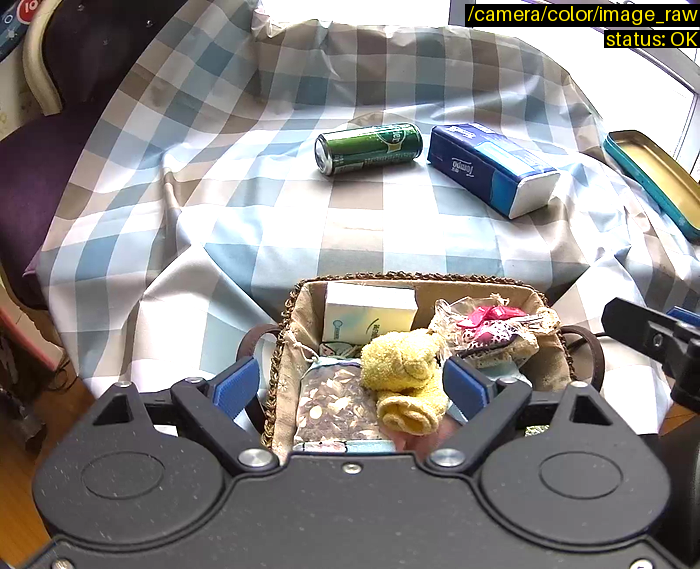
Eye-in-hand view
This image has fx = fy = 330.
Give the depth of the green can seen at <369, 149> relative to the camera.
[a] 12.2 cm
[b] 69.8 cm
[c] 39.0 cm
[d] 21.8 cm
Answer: [c]
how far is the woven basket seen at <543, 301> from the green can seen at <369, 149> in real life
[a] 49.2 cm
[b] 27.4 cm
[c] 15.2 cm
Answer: [b]
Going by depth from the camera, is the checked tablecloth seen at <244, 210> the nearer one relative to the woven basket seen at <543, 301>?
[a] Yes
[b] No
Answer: [b]
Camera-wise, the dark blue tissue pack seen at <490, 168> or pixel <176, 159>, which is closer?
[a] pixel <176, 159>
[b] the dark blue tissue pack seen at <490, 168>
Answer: [b]
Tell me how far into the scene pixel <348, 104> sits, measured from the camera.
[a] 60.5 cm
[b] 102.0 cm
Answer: [a]
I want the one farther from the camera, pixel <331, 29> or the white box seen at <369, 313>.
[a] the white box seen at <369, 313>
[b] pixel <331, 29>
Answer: [b]
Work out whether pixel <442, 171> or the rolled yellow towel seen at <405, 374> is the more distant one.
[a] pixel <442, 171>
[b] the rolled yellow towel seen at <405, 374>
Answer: [a]
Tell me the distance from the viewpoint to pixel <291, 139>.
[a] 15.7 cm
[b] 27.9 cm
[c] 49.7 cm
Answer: [c]
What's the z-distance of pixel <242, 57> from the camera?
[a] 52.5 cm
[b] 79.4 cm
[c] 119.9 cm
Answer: [a]
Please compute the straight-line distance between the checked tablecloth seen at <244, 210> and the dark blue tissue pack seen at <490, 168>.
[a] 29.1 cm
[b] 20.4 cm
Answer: [a]
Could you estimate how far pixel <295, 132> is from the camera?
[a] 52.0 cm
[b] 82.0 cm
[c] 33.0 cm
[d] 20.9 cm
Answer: [a]
